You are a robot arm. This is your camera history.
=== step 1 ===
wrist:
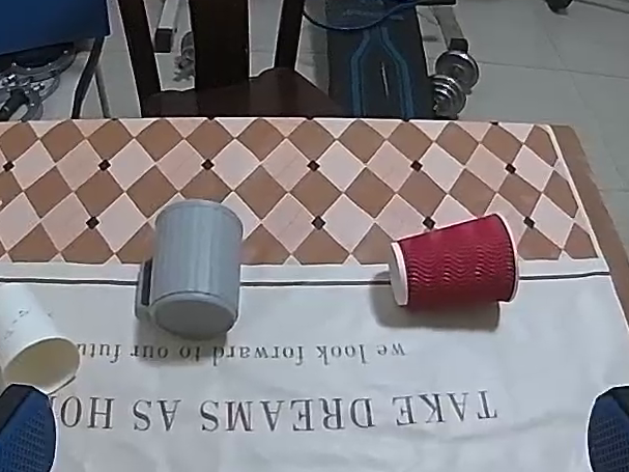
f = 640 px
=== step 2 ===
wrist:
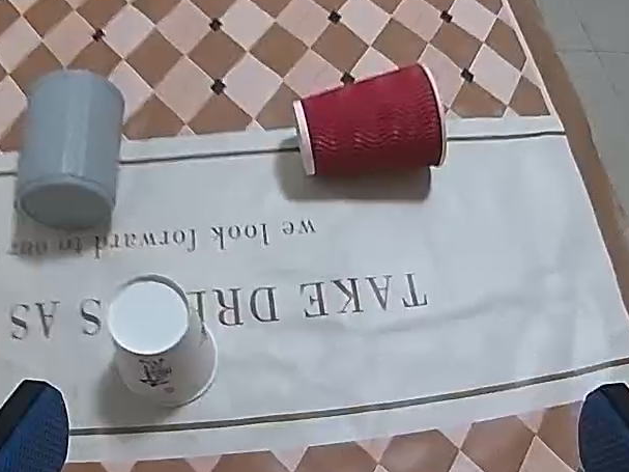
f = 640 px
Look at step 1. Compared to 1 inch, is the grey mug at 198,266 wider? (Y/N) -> Y.
